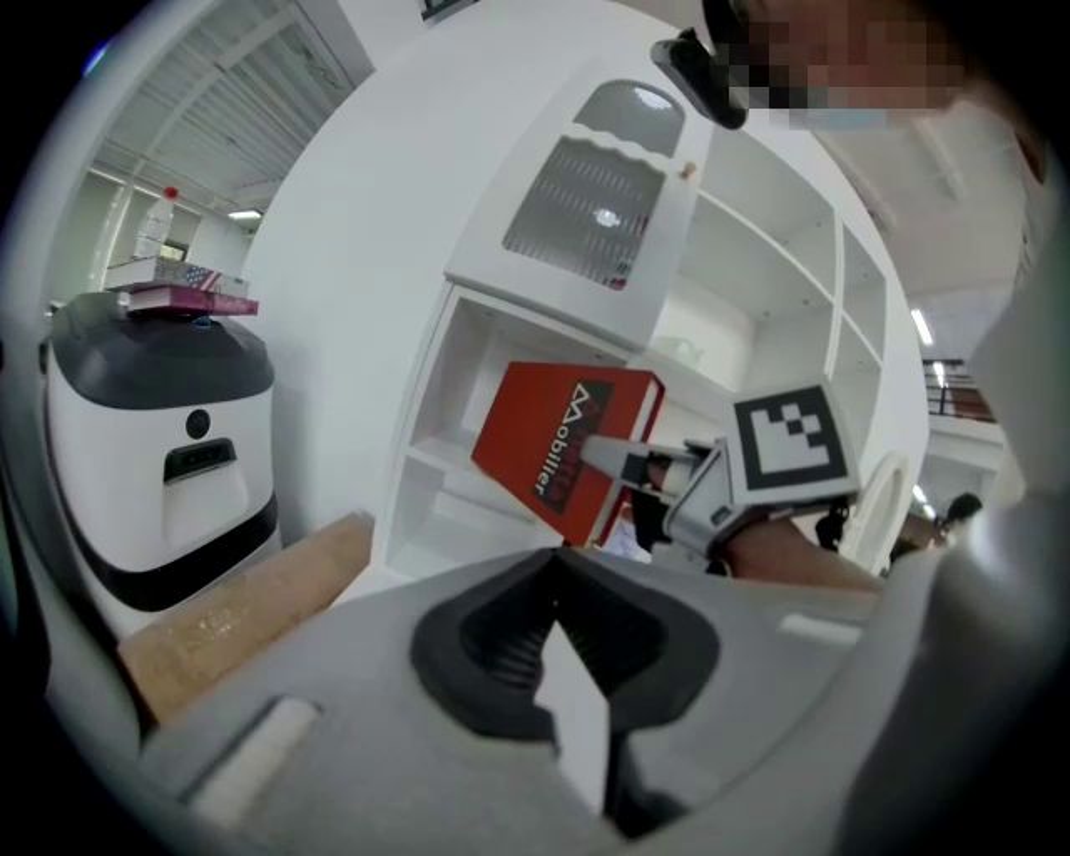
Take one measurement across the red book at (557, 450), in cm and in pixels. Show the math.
Actual size ~ 16.8 cm
Endpoints: (533, 511), (593, 364)
Apparent size = sqrt((593 - 533)**2 + (511 - 364)**2) = 159 px
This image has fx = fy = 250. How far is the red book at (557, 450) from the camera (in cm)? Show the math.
Distance from the camera = focal length * actual size / apparent size = 250 * 16.8 / 159 = 26.4 cm
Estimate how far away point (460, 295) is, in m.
0.324
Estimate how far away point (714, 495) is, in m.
0.116
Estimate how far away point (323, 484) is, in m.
0.604
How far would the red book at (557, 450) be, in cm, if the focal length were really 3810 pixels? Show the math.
Distance from the camera = focal length * actual size / apparent size = 3810 * 16.8 / 159 = 402.6 cm
